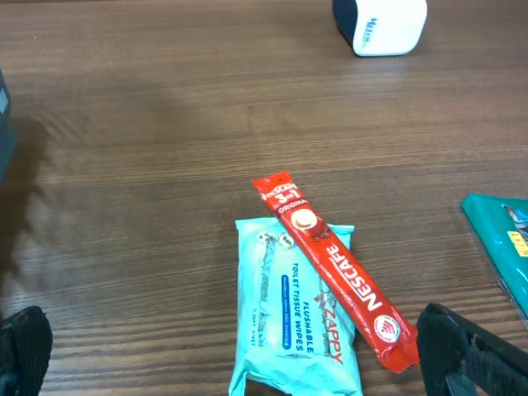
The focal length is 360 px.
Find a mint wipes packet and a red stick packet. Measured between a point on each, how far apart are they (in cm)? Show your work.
Mint wipes packet: at (296, 356), depth ≈ 18.8 cm
Red stick packet: at (389, 333), depth ≈ 19.8 cm
Gap in the image plane ≈ 5.4 cm
Depth gap = 19.8 - 18.8 = 1.0 cm
Straight-line distance = sqrt(gap in the image plane^2 + depth gap^2) = sqrt(5.4^2 + 1.0^2) = 5.5 cm
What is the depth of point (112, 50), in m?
0.443
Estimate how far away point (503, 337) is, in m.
0.233
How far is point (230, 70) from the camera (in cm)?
42.2
